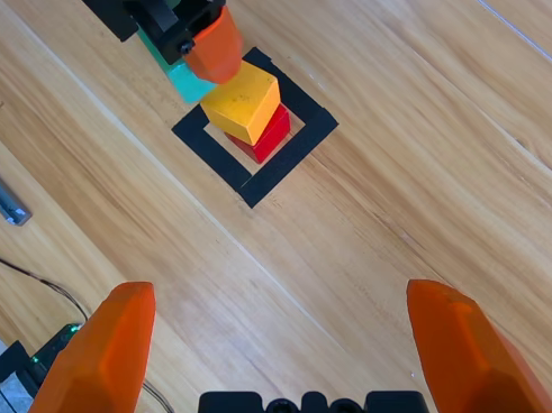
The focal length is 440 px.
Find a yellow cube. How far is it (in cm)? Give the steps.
Pixel: (243, 104)
Opposite edges: (223, 131), (259, 69)
Size in pixels = sqrt((259 - 223)**2 + (131 - 69)**2) = 72 px
Real size ~ 5.0 cm
Depth = focal length * real size / size in pixels = 440 * 5.0 / 72 = 30.6 cm
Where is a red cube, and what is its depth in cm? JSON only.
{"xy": [278, 128], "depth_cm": 34.4}
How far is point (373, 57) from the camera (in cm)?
36.9
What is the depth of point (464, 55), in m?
0.36
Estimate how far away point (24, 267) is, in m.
0.39
